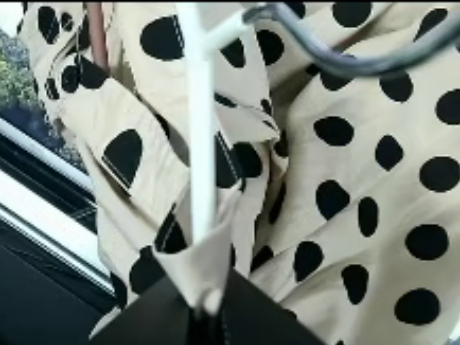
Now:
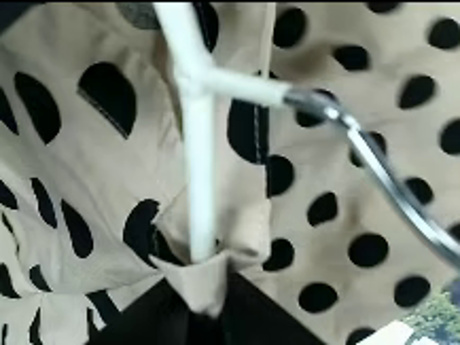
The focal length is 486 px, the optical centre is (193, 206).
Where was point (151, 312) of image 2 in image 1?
on the gripper
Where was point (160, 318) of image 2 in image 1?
on the gripper
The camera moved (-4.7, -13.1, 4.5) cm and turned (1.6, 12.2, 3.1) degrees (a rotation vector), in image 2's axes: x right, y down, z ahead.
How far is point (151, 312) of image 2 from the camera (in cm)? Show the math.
Match in image 1: it moves with the camera, so can't triangulate
Depth by eye ≈ 14.5 cm
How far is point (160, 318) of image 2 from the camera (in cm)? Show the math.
Match in image 1: it moves with the camera, so can't triangulate
Depth by eye ≈ 14.2 cm
